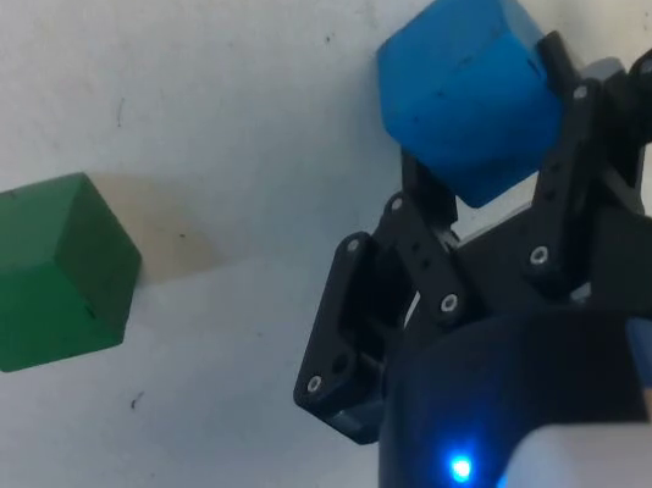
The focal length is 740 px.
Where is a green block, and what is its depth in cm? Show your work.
Location: (68, 259)
Endpoints: (70, 176), (70, 356)
Size in pixels = 356 - 176 = 180 px
True size: about 6.8 cm
Depth = focal length * true size / size in pixels = 740 * 6.8 / 180 = 28.0 cm
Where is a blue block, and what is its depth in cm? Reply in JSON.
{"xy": [470, 106], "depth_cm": 22.1}
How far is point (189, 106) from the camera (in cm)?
27.4
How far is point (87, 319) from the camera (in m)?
0.269
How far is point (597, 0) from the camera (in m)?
0.262
